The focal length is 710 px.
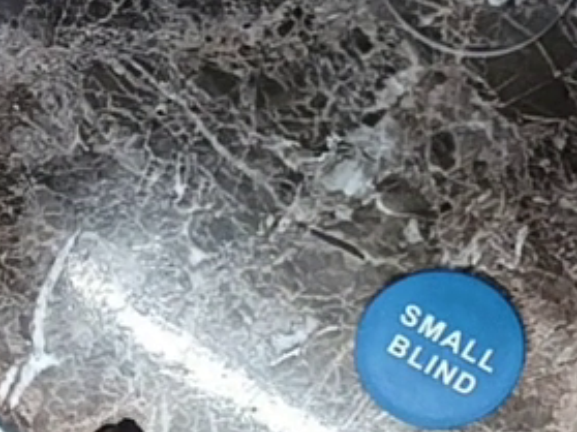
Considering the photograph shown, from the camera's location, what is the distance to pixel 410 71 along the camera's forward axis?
196 mm

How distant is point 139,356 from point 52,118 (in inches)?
3.18

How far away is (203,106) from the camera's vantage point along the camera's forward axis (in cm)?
21.1

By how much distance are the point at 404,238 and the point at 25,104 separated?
0.130 metres

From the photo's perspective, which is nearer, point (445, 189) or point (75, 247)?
point (445, 189)

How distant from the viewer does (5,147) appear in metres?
0.228

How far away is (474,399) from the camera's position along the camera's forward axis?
0.648ft

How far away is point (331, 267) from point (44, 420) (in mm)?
118

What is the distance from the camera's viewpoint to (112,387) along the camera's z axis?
0.227 metres

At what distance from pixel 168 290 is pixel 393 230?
72mm

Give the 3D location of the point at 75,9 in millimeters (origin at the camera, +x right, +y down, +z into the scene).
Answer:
(-71, -65, 217)

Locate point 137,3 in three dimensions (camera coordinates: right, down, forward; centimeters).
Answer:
(-4.8, -6.5, 21.3)

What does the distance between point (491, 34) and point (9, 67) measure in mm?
156

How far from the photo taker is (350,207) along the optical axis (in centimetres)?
20.4

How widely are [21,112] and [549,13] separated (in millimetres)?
169

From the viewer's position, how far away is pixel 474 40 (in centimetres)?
18.9

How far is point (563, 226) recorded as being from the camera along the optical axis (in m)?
0.191

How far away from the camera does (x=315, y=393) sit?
212 mm

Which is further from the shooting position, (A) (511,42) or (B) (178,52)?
(B) (178,52)

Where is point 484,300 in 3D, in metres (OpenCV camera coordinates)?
(0.055, 0.025, 0.195)
